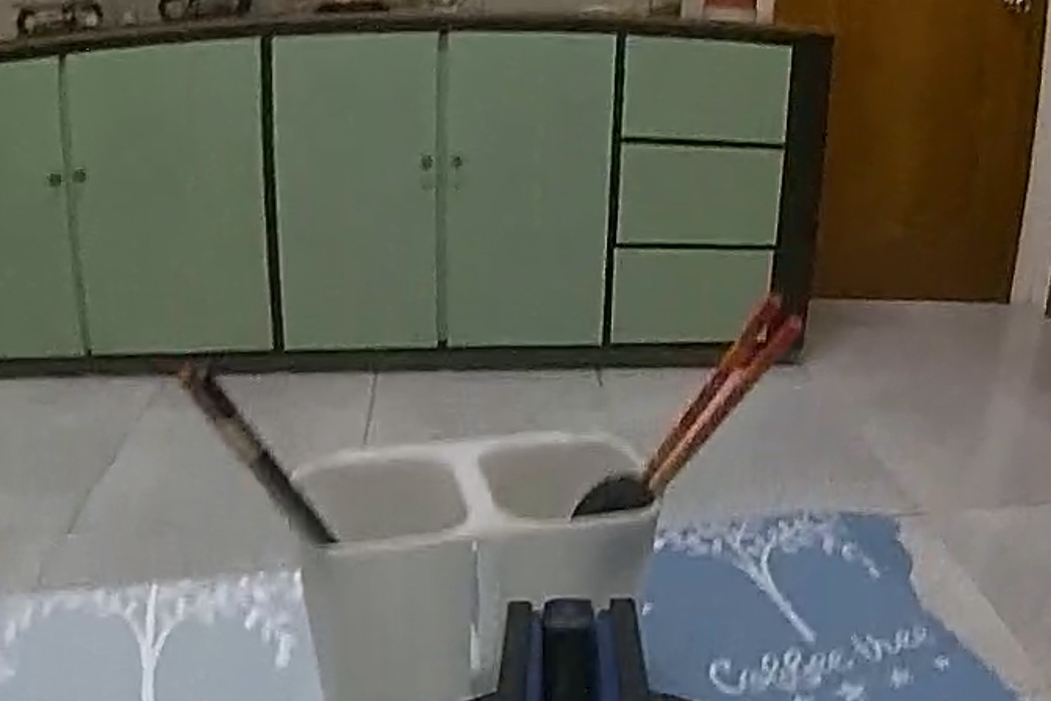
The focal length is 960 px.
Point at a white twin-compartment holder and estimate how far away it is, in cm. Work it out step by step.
Pixel: (449, 534)
Edge pixels: (307, 612), (643, 577)
Apparent size = √((643 − 307)² + (612 − 577)²) = 338 px
Actual size ≈ 13.9 cm
Distance = focal length × actual size ÷ apparent size = 960 × 13.9 ÷ 338 = 39.5 cm
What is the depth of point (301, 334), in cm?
206.9
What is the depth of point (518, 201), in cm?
200.2
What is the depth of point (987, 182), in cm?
268.4
